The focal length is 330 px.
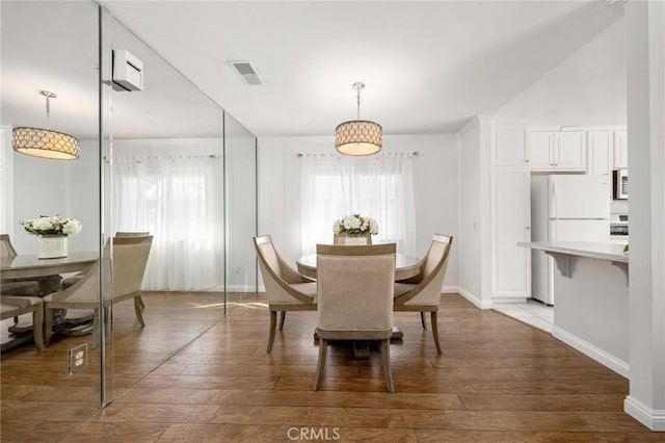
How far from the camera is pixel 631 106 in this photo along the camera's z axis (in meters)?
1.77

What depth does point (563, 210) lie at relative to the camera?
4.02 metres

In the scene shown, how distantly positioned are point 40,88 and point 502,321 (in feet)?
13.1

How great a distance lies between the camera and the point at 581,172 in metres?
4.47

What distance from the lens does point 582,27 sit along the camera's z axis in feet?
7.22

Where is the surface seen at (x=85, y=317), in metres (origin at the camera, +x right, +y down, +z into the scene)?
(-1.31, 0.51, 1.77)

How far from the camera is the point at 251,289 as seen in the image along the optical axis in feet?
15.0

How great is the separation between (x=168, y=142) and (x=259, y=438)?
2181mm

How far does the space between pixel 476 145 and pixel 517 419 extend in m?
3.26

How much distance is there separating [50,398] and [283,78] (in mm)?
2648

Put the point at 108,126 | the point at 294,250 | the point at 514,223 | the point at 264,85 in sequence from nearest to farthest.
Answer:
the point at 108,126
the point at 264,85
the point at 514,223
the point at 294,250

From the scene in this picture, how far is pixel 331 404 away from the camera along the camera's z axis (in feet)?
6.24

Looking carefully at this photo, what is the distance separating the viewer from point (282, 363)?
2.45 metres

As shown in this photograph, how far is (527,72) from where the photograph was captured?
2.86 m

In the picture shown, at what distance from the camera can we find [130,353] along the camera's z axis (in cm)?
216

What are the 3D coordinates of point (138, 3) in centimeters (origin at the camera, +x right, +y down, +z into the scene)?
(-112, -126, 192)

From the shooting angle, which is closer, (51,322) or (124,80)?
(51,322)

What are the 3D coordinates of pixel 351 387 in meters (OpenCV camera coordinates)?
(0.12, 1.04, 2.09)

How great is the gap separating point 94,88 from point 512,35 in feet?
8.67

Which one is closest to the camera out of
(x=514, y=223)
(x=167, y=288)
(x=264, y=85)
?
(x=167, y=288)

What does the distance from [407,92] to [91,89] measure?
8.41 ft

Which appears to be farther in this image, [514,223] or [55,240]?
[514,223]
